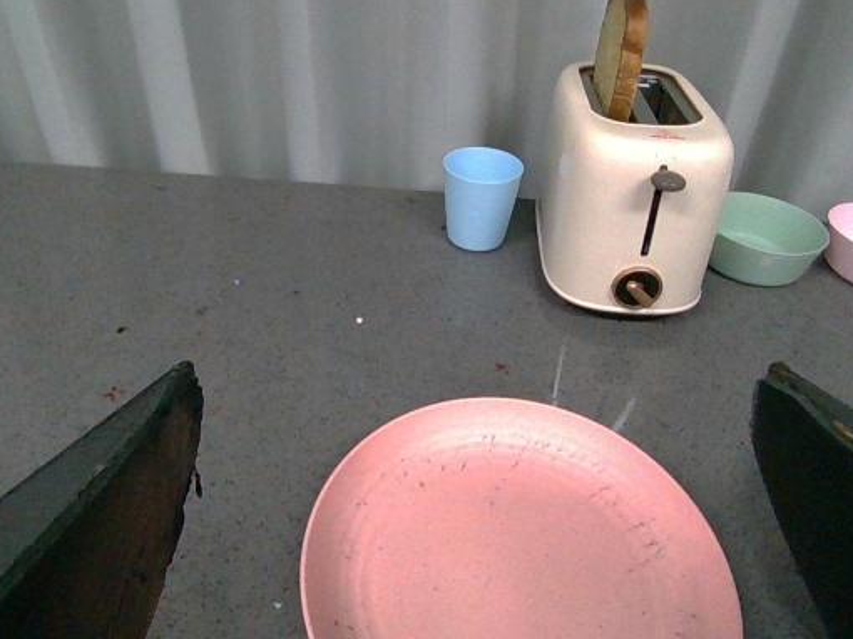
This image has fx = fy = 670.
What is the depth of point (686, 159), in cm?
49.3
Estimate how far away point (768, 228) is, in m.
0.703
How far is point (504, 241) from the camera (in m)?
0.685
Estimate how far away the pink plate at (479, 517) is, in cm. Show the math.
Physical size ≈ 22.6 cm
Edge pixels: (310, 518), (703, 518)
Size in the image = 703 - 310 = 393 px
Distance from the camera = focal length · physical size / size in the image = 670 · 22.6 / 393 = 38.5 cm
